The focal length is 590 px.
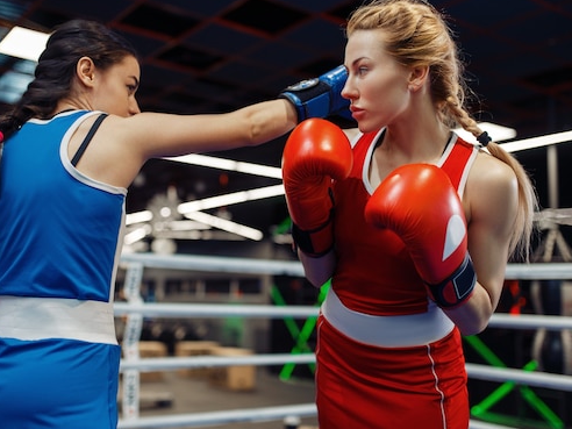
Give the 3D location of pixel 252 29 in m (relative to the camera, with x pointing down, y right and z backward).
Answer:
(-1.56, -0.28, -4.96)

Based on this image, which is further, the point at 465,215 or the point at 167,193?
the point at 167,193

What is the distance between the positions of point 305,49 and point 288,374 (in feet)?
17.5

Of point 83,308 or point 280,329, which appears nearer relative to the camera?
point 83,308

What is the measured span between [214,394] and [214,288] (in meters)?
7.49

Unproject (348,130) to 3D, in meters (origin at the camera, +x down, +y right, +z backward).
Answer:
(-0.22, 0.16, -1.52)

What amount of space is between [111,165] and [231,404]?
17.8 ft

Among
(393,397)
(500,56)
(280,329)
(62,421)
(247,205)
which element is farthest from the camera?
(247,205)

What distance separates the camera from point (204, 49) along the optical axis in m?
5.39

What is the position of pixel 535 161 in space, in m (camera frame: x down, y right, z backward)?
(-0.68, 3.14, -7.61)

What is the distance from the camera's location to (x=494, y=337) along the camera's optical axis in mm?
6408

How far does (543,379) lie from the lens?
7.60ft

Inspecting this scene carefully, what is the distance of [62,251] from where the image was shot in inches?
40.8

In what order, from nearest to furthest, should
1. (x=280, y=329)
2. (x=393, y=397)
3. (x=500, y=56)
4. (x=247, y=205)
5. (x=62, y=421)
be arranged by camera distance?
(x=62, y=421) → (x=393, y=397) → (x=500, y=56) → (x=280, y=329) → (x=247, y=205)

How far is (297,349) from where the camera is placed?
9353 mm

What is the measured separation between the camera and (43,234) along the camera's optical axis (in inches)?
40.8

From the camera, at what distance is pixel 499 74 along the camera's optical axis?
576cm

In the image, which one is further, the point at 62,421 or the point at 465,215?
the point at 465,215

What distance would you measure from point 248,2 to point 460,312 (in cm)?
391

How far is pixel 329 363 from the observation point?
131 centimetres

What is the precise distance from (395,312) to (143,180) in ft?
30.5

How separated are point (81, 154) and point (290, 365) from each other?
335 inches

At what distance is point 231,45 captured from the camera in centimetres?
530
